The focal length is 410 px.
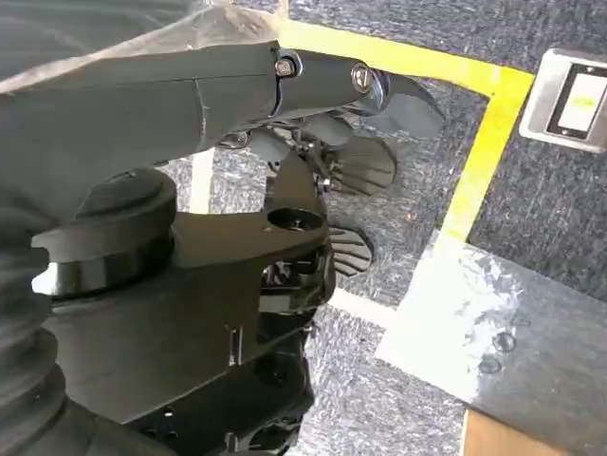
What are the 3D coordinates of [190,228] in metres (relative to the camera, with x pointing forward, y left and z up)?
(0.291, 0.079, 0.000)

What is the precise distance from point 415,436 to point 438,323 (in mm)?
282

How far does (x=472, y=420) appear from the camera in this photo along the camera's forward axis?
0.746 metres

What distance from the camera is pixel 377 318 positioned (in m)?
0.765

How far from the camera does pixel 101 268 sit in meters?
0.209

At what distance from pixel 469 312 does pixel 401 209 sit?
0.216 metres

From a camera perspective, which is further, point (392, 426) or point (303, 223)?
point (392, 426)

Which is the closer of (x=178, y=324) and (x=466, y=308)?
(x=178, y=324)

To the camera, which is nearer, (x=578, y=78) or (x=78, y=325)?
(x=78, y=325)

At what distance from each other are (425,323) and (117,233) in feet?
2.079

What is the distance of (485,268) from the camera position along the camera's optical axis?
2.137 ft

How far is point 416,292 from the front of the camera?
0.714 m

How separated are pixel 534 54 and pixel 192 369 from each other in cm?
56.5

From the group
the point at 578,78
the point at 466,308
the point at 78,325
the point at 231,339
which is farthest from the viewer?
the point at 466,308

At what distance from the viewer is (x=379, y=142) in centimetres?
64.8

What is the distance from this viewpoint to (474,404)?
0.745m

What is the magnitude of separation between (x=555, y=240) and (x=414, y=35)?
0.372m

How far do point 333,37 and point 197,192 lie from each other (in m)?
0.414

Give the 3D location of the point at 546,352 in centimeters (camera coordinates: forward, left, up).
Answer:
(65.8, -41.2, -21.1)

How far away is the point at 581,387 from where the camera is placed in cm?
65.4

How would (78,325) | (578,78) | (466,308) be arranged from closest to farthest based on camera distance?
1. (78,325)
2. (578,78)
3. (466,308)

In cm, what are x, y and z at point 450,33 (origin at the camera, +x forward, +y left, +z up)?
(55.8, -20.7, 27.3)

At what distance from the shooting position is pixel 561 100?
531 mm
